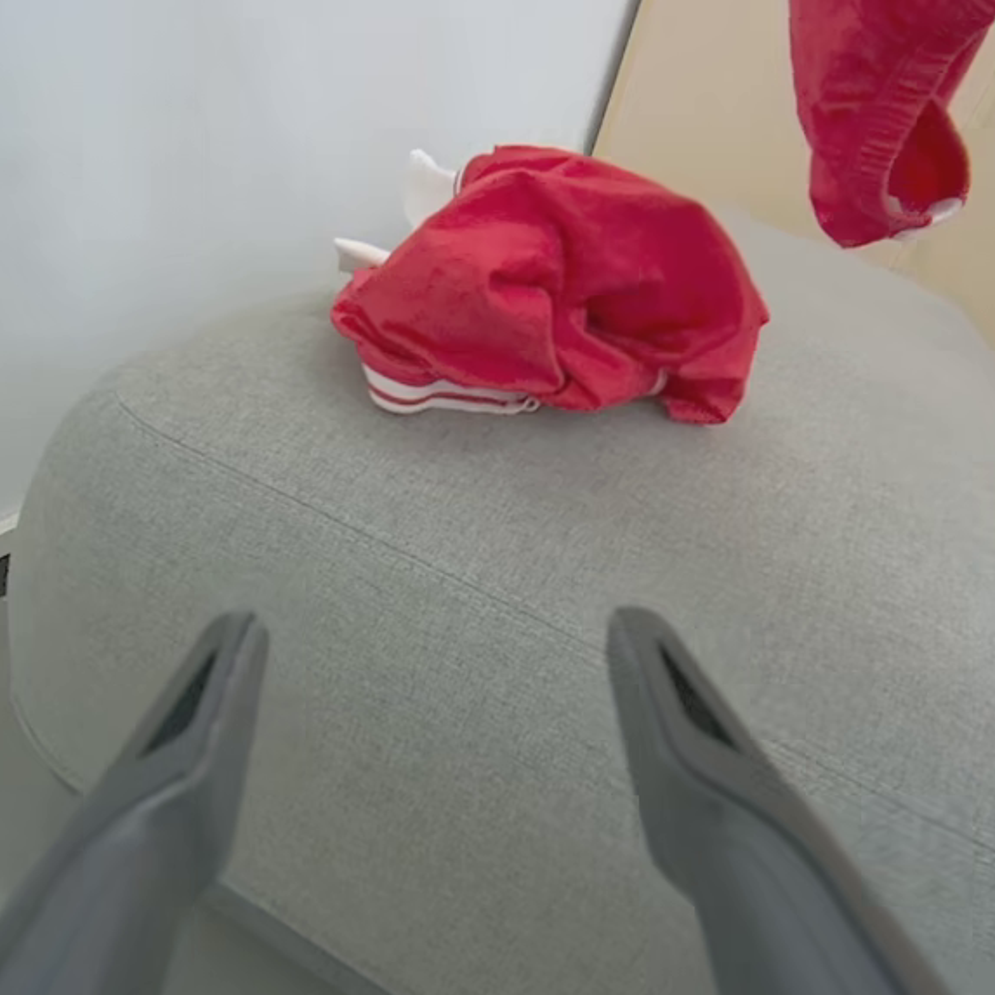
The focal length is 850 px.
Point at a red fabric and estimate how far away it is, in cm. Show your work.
Pixel: (566, 290)
Edges: (392, 251), (764, 312)
Span in the image = √((764 − 392)² + (312 − 251)²) = 377 px
Actual span ≈ 17.4 cm
Depth = focal length × actual span / span in the image = 850 × 17.4 / 377 = 39.2 cm
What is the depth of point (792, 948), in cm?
6.2
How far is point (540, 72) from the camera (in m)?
1.25
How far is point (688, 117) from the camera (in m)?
1.47
